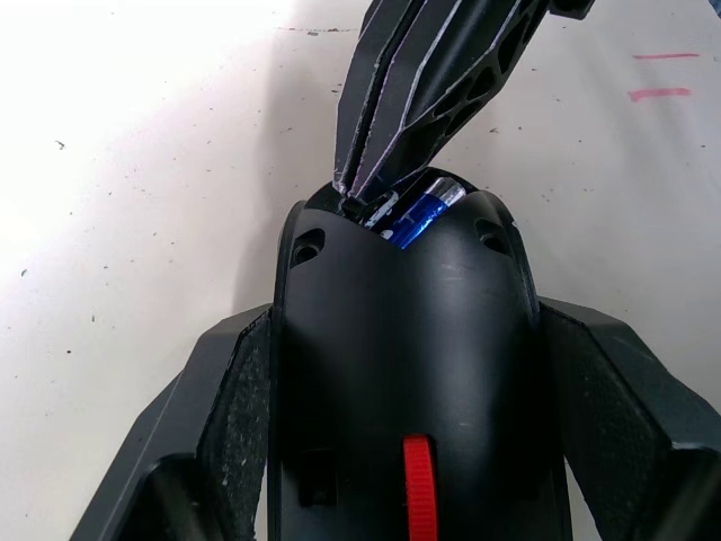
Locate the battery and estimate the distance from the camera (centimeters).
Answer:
(426, 210), 9.3 centimeters

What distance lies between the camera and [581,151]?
0.137 metres

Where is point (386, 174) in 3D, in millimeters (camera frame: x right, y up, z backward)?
(5, 20, -94)

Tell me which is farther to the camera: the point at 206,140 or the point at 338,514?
the point at 206,140

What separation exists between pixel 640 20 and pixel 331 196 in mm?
155

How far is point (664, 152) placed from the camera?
0.136m

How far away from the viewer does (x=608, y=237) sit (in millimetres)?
122

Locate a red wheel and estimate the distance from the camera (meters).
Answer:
(419, 502), 0.068 meters

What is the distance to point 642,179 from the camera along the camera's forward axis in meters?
0.131

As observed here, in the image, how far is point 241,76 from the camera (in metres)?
0.158

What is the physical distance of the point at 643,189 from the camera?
0.423 feet

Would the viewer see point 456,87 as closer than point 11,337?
Yes

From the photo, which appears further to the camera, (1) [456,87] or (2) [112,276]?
(2) [112,276]

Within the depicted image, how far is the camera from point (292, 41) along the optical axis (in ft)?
0.547

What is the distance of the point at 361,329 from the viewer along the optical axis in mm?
84

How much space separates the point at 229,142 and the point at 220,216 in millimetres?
30

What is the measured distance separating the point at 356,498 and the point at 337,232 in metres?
0.050

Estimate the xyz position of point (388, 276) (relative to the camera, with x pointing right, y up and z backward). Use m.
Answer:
(0.005, -0.001, -0.088)
